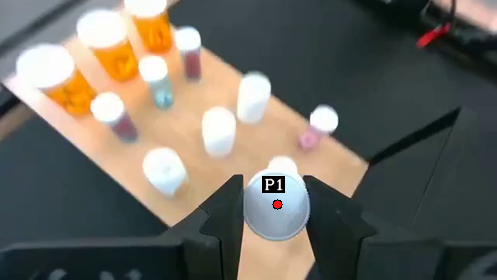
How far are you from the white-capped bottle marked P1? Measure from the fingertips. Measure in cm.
1.8cm

